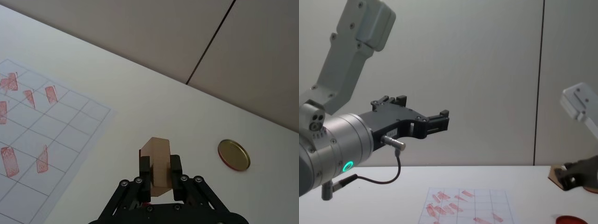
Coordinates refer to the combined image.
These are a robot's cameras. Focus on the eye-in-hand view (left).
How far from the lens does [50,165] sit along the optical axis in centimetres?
26.6

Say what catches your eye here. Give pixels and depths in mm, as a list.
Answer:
- stamp (157,163): 165 mm

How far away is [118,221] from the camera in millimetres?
102

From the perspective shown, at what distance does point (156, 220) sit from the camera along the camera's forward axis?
10.2cm

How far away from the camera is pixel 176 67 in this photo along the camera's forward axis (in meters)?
0.492

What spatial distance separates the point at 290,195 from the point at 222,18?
370 millimetres

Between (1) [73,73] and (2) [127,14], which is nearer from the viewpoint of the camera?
(1) [73,73]

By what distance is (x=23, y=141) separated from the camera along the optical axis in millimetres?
271

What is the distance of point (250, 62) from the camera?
1.483 ft

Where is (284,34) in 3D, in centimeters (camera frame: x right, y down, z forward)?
(27.6, -16.0, 40.3)

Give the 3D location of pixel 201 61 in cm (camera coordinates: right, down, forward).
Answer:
(12.2, -11.9, 47.2)

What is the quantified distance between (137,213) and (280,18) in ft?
1.484

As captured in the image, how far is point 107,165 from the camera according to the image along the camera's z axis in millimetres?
292

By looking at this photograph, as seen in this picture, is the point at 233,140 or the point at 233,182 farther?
the point at 233,140

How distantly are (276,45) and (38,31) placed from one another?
50.4 cm

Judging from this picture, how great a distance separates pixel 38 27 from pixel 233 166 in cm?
48.6

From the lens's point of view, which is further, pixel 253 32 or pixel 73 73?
pixel 253 32

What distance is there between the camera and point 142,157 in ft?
0.553
